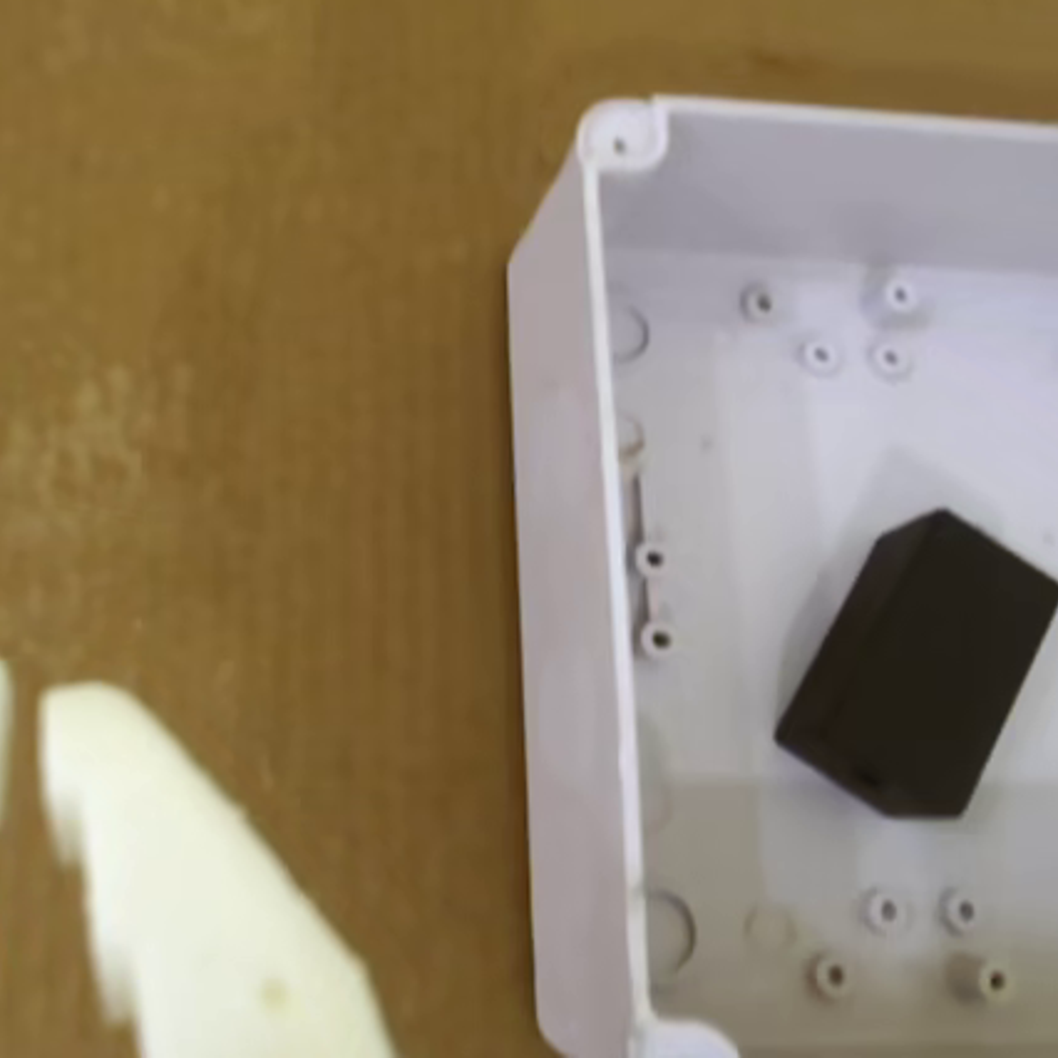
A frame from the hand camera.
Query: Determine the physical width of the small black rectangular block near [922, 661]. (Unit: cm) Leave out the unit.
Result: 2.1
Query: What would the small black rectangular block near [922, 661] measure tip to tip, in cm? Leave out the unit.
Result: 3.4
